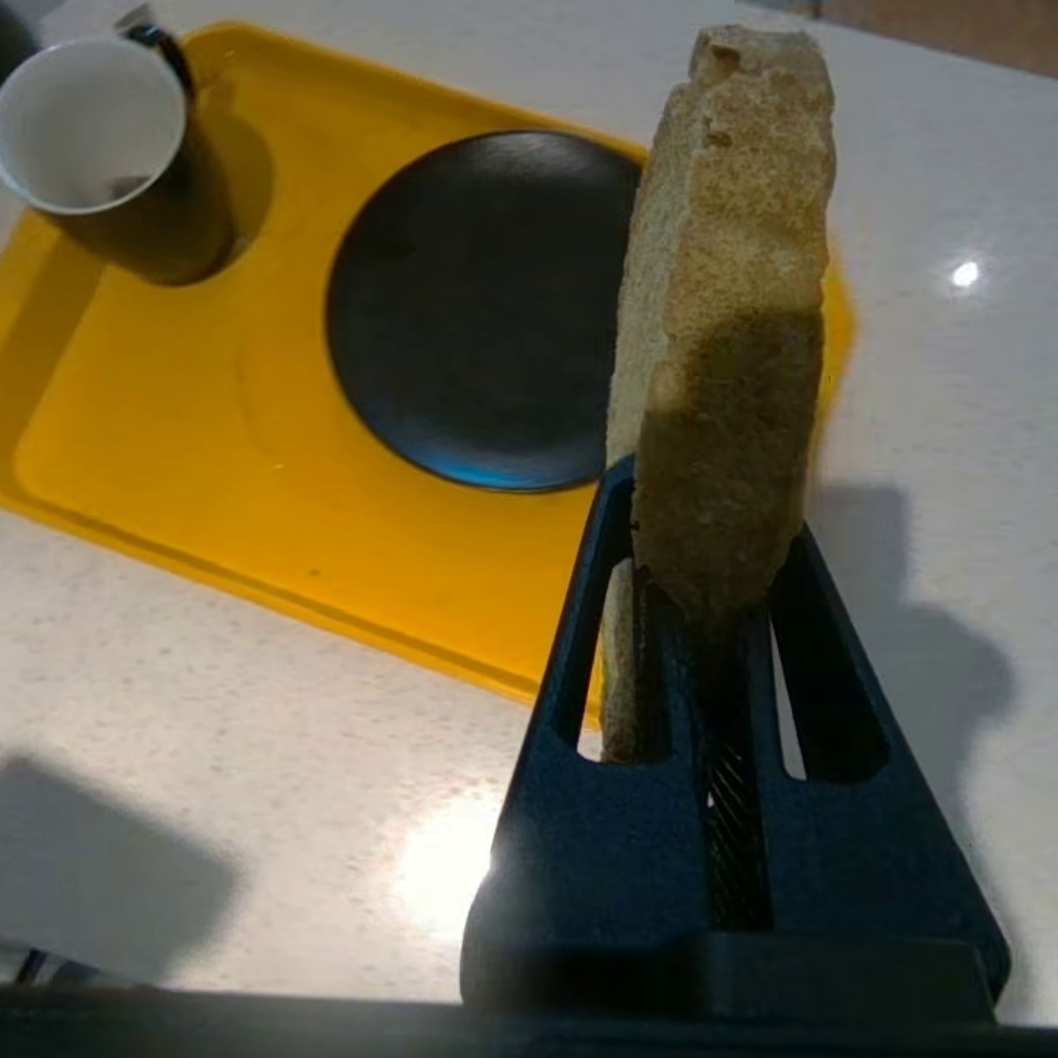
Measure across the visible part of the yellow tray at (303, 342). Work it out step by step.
True size ~ 29.9 cm
Endpoints: (222, 588), (394, 71)
Size in the image = sqrt((394 - 222)**2 + (588 - 71)**2) = 545 px
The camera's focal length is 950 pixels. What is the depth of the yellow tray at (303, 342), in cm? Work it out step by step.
Depth = focal length * true size / size in the image = 950 * 29.9 / 545 = 52.1 cm
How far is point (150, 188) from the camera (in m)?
0.425
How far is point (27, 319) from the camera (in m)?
0.488
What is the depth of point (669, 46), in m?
0.546
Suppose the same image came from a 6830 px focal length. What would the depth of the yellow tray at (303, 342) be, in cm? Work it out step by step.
Depth = focal length * true size / size in the image = 6830 * 29.9 / 545 = 374.7 cm
